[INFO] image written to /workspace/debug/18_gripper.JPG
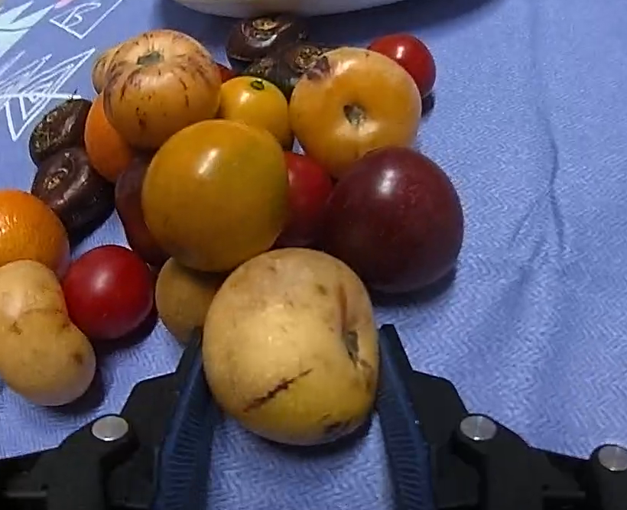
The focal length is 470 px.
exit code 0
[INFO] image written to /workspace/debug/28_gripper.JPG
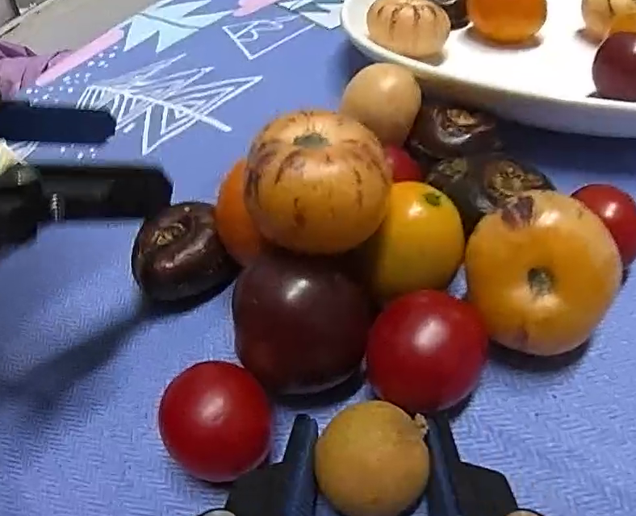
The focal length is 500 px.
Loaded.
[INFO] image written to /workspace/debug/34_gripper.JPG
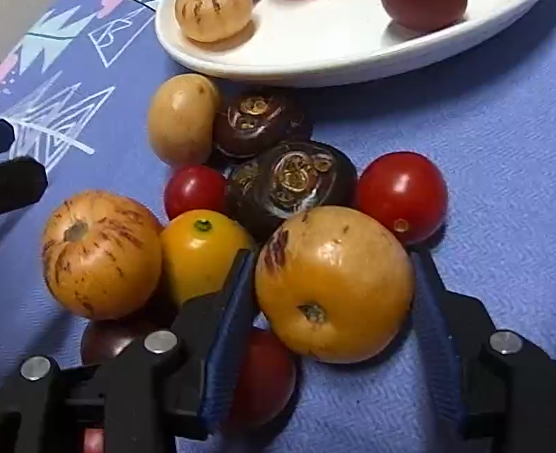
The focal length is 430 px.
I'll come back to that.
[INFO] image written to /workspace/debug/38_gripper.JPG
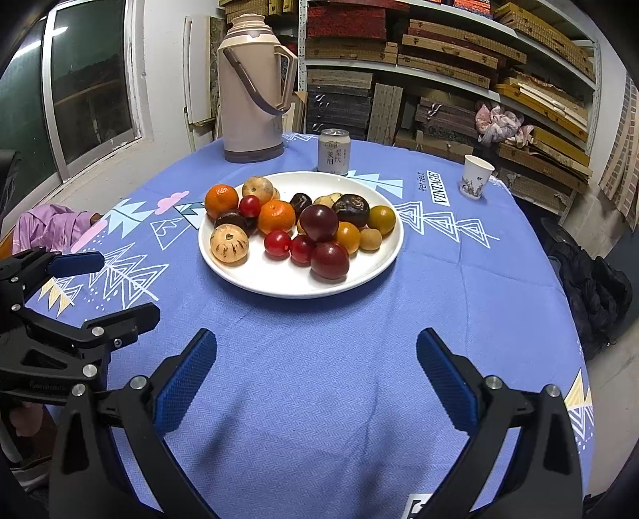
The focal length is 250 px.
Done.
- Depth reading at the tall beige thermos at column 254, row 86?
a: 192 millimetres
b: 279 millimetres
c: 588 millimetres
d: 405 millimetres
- d
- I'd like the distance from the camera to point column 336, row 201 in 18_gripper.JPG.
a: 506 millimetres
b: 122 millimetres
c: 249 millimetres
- b
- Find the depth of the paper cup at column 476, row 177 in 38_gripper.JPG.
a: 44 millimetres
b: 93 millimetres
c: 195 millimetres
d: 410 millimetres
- d
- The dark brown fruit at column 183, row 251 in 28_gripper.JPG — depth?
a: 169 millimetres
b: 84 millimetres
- a
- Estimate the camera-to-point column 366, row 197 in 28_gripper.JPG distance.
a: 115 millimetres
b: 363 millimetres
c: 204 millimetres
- a
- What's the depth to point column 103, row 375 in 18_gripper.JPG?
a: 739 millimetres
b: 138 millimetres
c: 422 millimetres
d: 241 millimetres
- b
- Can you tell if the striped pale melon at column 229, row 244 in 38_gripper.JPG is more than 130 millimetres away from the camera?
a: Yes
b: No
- a
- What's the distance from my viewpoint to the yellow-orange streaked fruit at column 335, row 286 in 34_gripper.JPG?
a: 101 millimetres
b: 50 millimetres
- a
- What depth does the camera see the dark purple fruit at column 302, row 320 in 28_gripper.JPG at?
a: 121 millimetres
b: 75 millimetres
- a
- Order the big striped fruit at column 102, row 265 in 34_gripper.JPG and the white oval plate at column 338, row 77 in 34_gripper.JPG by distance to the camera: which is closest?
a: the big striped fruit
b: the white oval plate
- a
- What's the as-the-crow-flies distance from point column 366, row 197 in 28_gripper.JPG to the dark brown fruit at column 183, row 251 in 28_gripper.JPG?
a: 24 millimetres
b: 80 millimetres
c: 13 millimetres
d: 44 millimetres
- b
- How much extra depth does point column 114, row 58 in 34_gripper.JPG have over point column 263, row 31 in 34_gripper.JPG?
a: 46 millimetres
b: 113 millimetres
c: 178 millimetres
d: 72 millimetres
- d
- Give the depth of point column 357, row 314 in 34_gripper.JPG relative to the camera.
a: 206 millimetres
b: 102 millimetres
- b
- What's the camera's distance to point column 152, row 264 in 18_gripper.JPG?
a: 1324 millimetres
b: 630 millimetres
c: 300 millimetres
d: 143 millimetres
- d
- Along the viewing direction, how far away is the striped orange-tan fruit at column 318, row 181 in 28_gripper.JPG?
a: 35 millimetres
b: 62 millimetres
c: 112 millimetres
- c
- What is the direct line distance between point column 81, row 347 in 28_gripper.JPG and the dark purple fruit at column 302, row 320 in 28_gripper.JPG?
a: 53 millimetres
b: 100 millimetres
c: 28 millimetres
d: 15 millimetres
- b
